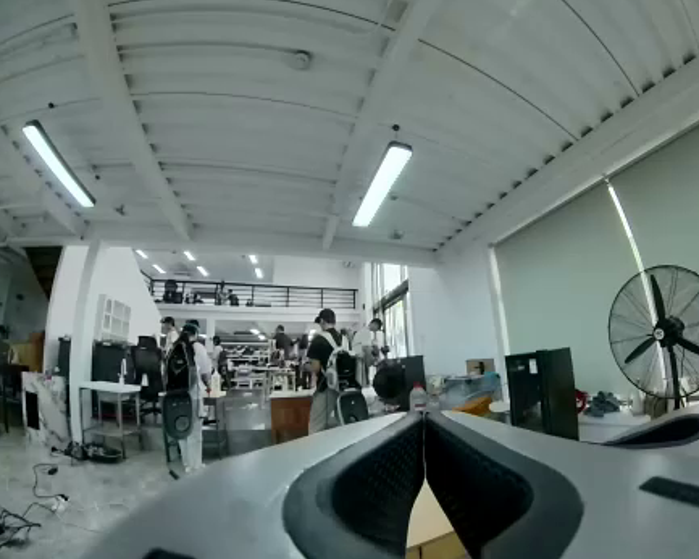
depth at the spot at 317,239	3.47 m.
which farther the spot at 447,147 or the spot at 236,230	The spot at 236,230.
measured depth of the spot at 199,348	2.18 m.
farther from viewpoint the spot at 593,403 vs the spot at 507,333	The spot at 507,333.
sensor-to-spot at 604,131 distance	1.14 m.
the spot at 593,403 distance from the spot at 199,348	3.57 m.
